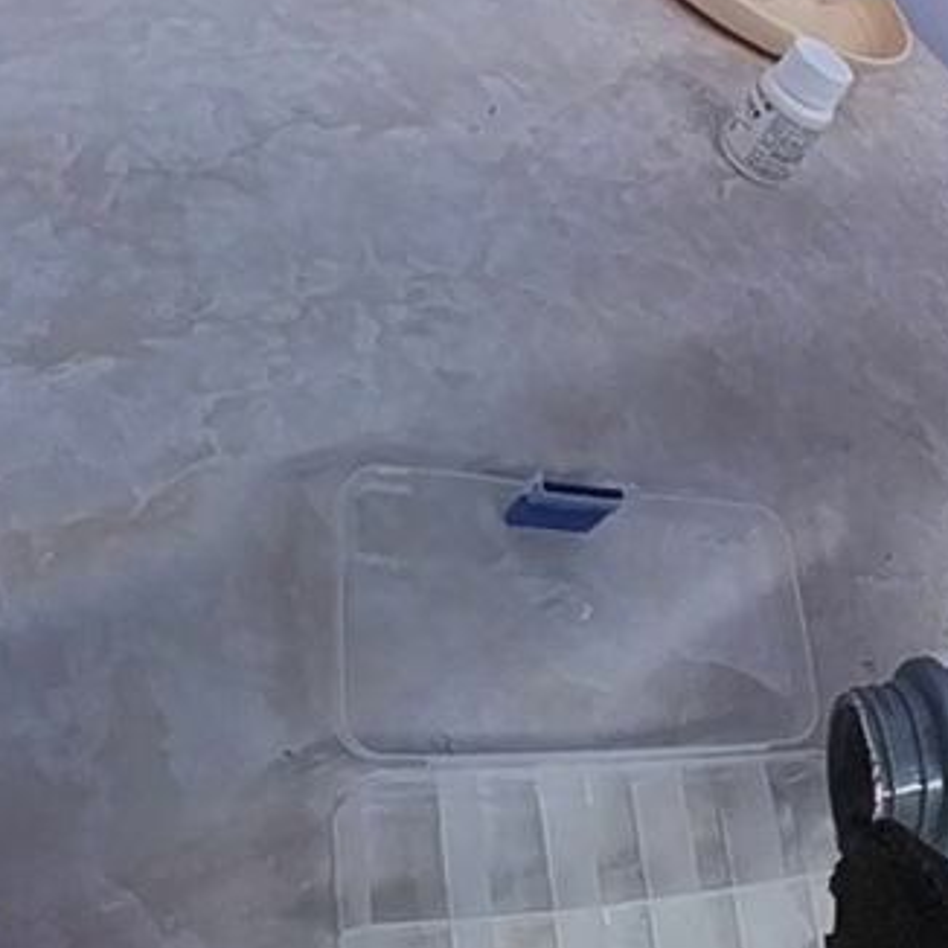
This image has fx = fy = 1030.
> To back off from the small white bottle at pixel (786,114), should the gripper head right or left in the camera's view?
Left
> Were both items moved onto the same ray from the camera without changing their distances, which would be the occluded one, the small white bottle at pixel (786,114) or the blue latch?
The small white bottle
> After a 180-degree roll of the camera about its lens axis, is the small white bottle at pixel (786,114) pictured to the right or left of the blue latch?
Left
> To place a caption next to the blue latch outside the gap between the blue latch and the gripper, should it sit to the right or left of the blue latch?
Right
